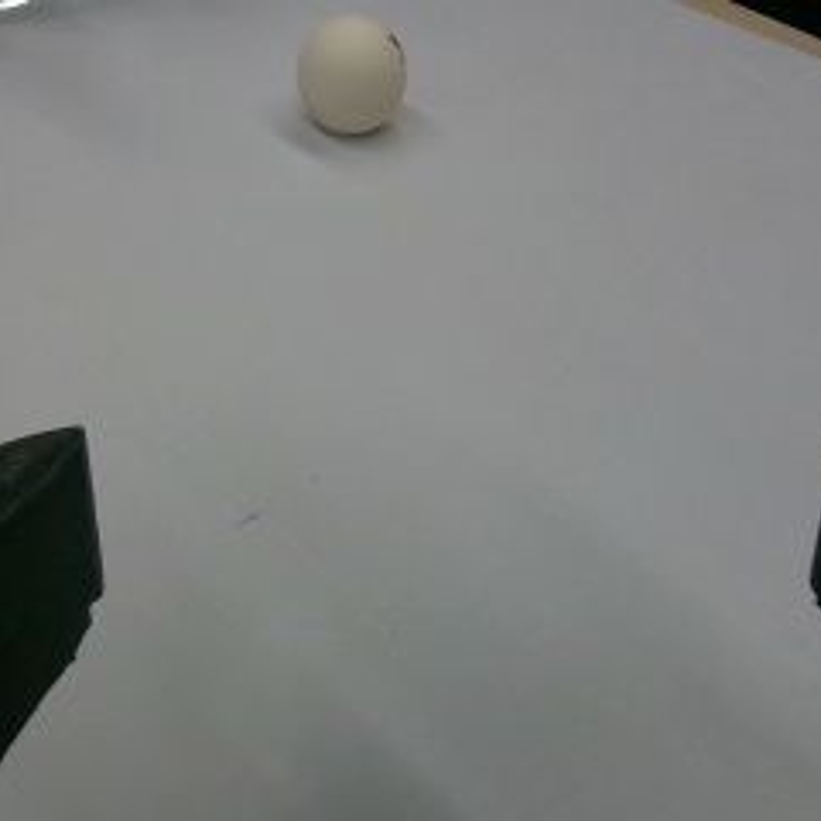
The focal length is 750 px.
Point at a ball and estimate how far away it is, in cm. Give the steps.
Pixel: (354, 73)
Edge pixels: (299, 75), (405, 75)
Size in pixels = 405 - 299 = 106 px
Real size ≈ 3.7 cm
Depth = focal length * real size / size in pixels = 750 * 3.7 / 106 = 26.2 cm
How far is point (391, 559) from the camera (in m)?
0.169
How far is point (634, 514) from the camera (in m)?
0.185
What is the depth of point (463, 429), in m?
0.196
